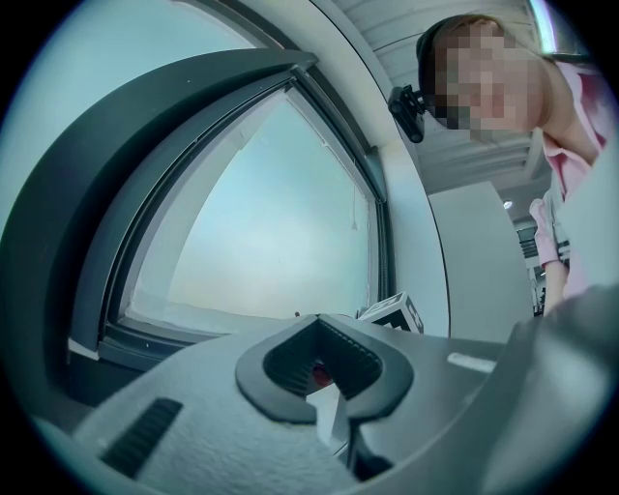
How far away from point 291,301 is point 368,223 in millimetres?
676

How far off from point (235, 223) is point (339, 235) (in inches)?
14.68

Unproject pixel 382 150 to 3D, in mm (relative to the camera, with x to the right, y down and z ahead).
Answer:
(626, -848, 1122)

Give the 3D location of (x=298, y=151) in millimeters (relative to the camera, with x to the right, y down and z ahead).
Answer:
(-48, -298, 423)

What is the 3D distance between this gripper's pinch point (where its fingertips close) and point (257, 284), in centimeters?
18.9

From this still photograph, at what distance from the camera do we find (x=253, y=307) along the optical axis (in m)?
0.244

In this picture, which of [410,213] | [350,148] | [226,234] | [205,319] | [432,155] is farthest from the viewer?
[432,155]

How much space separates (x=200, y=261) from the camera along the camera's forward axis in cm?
19.2

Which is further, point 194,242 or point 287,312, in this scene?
point 287,312

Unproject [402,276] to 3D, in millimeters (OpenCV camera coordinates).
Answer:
(458, 165, 674)

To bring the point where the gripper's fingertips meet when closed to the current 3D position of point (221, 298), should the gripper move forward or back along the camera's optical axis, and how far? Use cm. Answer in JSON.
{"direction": "forward", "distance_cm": 9.5}

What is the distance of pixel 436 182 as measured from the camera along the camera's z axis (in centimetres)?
153.5

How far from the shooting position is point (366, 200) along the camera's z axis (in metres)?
0.867

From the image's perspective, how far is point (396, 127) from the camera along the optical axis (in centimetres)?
96.0

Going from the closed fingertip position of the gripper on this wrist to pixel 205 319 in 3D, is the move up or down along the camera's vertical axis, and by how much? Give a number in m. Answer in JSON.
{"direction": "down", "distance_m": 0.062}

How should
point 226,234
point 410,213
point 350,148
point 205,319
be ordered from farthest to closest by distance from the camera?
point 410,213, point 350,148, point 226,234, point 205,319

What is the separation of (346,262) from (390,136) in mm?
1278

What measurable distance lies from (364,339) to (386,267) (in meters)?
0.697

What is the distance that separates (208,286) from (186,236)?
0.084m

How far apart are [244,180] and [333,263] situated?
345mm

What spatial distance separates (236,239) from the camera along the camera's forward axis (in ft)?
0.800

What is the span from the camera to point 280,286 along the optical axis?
0.297 meters

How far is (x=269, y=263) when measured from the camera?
0.946 ft

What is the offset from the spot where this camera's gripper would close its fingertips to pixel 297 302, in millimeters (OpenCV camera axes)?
(-45, 82, 216)

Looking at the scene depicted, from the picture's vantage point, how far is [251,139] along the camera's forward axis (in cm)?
29.1

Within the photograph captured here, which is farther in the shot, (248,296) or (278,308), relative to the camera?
(278,308)
